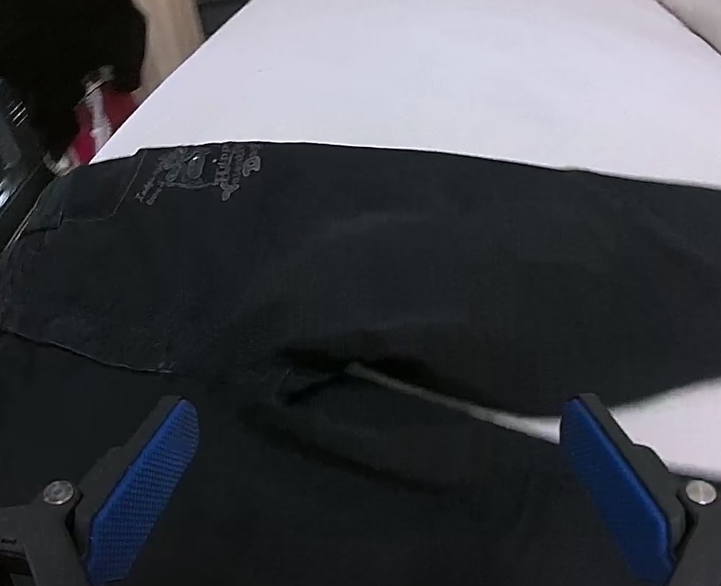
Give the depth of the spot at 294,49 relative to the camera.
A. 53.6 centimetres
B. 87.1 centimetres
A. 53.6 centimetres
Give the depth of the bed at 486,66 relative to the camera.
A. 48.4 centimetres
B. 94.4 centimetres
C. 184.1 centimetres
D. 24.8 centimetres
A. 48.4 centimetres
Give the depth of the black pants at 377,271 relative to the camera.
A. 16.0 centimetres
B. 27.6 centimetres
B. 27.6 centimetres
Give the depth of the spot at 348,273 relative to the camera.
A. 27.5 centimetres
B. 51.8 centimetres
A. 27.5 centimetres
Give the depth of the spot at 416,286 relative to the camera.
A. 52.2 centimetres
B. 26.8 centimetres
B. 26.8 centimetres
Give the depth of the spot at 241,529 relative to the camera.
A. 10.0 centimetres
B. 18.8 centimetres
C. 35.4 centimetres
B. 18.8 centimetres
